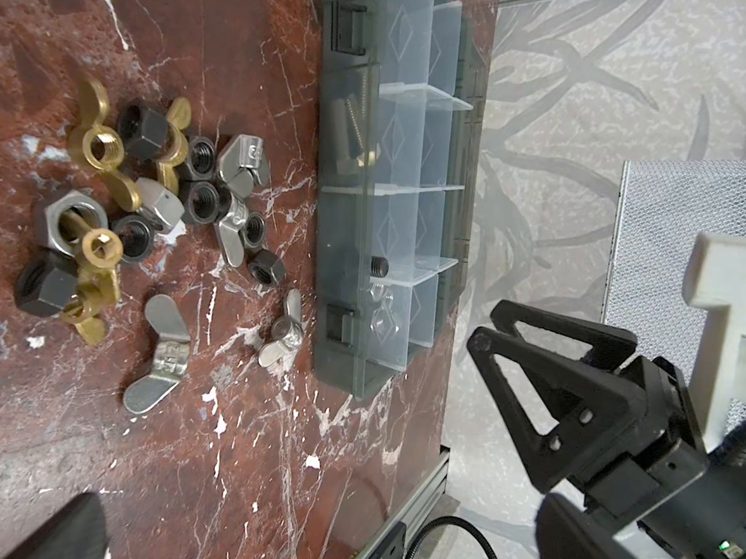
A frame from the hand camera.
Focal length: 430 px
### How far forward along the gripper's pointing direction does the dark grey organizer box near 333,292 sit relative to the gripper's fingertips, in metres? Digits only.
0.221

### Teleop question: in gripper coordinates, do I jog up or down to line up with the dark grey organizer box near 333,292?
down

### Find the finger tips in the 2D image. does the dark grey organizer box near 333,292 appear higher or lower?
higher

